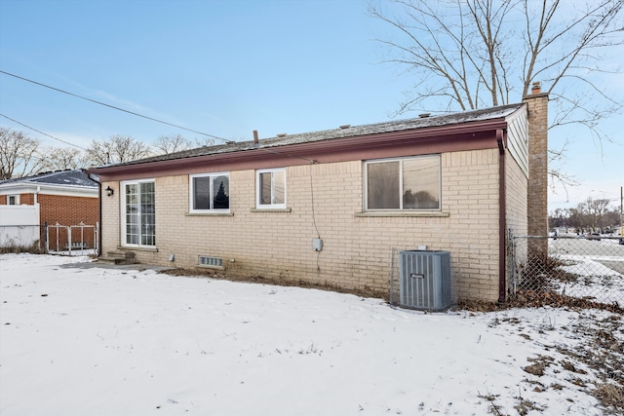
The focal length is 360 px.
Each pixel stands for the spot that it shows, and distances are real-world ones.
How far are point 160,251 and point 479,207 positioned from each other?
29.4ft

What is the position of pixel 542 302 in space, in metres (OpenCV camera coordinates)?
(3.91, 1.60, 6.19)

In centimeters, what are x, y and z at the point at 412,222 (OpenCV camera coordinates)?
(192, 28, 693)

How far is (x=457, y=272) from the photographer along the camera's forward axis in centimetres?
648

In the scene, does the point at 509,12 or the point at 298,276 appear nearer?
the point at 298,276

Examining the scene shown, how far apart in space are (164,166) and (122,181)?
2.40 meters

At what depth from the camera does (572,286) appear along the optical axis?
8039 millimetres

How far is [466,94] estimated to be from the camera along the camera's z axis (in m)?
21.4

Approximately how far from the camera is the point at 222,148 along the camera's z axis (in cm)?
1167

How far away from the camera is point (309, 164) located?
27.0 ft

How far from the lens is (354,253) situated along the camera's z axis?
299 inches

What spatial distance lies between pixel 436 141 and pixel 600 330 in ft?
12.2

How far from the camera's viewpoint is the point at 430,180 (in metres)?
6.87

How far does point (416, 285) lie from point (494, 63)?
62.4ft

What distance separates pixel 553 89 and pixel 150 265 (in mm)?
20305

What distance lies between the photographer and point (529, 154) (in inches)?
433

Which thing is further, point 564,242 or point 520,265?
point 564,242

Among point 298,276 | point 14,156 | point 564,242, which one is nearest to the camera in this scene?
point 298,276

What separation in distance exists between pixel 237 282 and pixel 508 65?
1953 centimetres

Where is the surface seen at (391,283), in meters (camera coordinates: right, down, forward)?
(1.40, 1.32, 6.43)

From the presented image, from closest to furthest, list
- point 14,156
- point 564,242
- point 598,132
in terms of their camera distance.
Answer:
point 598,132, point 564,242, point 14,156

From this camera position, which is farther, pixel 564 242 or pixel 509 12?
pixel 564 242

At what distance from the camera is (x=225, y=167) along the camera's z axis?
9.59 metres
